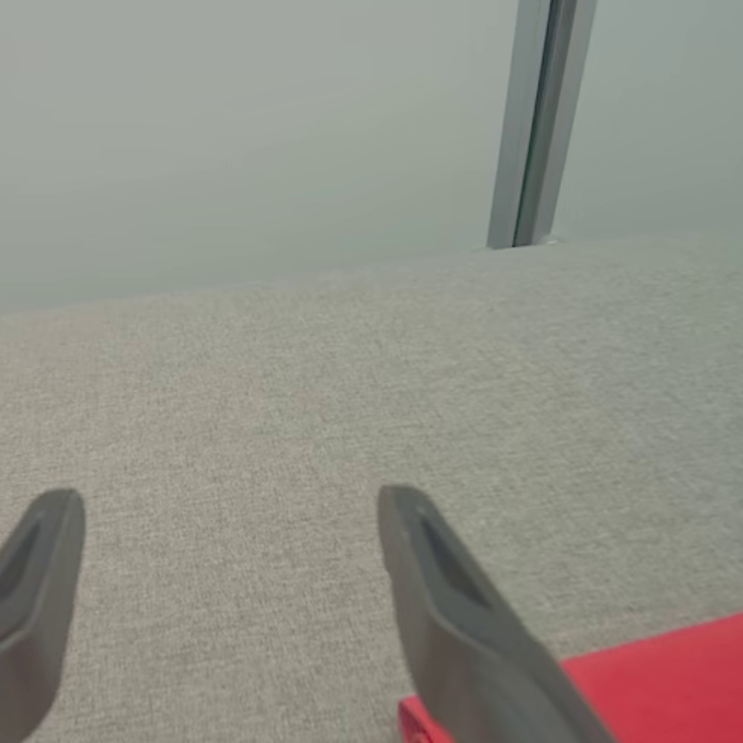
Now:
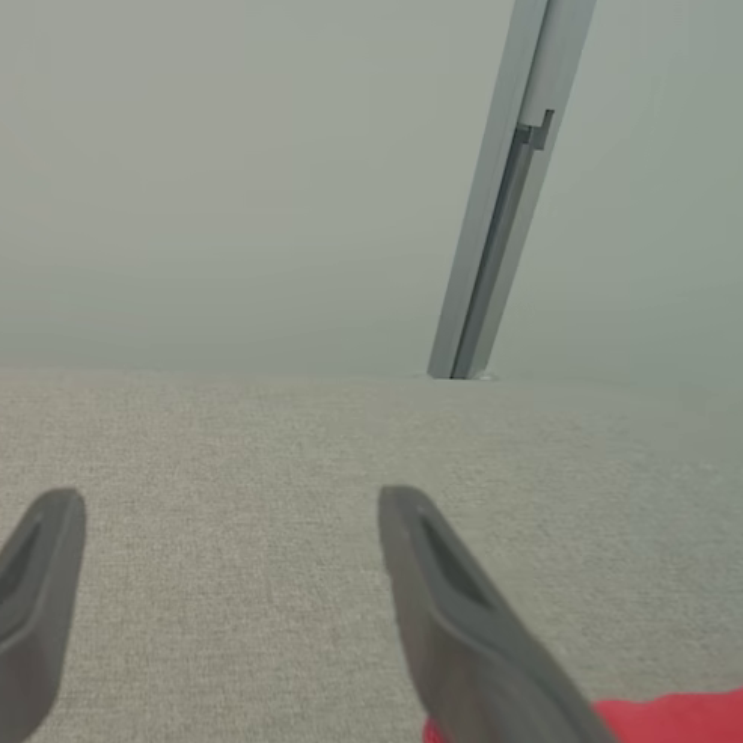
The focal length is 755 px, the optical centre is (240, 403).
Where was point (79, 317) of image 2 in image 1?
[114, 242]
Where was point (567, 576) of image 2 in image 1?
[706, 444]
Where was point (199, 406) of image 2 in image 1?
[260, 315]
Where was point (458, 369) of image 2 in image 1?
[521, 234]
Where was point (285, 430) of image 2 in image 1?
[358, 327]
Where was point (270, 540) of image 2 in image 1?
[366, 450]
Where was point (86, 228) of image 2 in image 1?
[106, 145]
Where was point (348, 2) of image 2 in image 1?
out of view
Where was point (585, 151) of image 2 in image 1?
out of view
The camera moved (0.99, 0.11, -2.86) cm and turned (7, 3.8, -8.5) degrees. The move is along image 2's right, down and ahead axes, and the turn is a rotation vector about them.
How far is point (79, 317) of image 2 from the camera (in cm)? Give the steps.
Same point in image 1: (114, 242)
Lens distortion: small
Without the rotation = (114, 242) rotated by (-7, -3.8, 8.5) degrees = (83, 314)
Disparity in x = 83 - 79 = 4 px, too small to triangulate
Depth by eye: about 70.5 cm
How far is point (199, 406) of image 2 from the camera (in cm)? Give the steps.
Same point in image 1: (260, 315)
Lens distortion: small
Without the rotation = (260, 315) rotated by (-7, -3.8, 8.5) degrees = (216, 408)
Disparity in x = 216 - 199 = 17 px
Pixels from centre = 216 - 240 = -24 px
Depth = (focal length * move right - pixels from centre * move ahead) / disparity = (755 * 0.99 - (-24) * (-2.86)) / 17 = (747.45 - 68.64) / 17 = 678.81 / 17 = 39.9 cm
